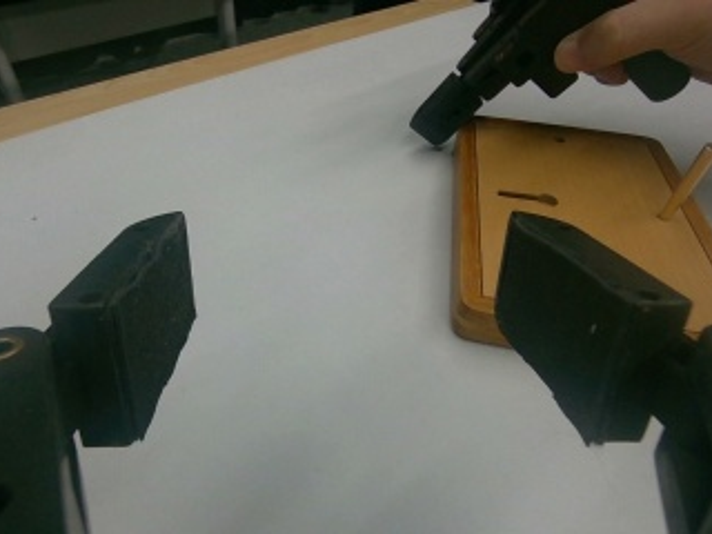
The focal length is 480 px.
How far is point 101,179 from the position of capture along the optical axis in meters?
0.274

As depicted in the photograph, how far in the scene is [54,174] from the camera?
0.274m

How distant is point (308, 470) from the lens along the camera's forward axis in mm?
165

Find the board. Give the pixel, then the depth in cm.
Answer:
(581, 212), 25.3 cm

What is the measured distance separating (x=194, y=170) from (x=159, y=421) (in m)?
0.167

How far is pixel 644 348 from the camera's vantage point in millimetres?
78

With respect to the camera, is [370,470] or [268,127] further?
[268,127]

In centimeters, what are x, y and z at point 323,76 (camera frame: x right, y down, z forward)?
(-2.7, -15.7, 39.7)

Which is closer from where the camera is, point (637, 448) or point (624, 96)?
point (637, 448)

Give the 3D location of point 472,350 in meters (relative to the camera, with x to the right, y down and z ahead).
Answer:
(0.049, 0.035, 0.209)

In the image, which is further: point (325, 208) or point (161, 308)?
point (325, 208)

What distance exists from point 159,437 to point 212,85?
29.4 cm

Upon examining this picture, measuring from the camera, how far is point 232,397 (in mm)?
181

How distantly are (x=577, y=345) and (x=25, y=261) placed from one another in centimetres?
24.1

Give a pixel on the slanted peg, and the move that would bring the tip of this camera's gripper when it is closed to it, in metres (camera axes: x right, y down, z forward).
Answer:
[690, 181], offset (0.161, -0.036, 0.131)

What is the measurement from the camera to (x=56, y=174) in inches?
10.79

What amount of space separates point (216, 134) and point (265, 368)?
19.1 cm

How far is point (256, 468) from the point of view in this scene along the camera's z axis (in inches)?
6.41

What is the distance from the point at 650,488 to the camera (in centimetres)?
17.4
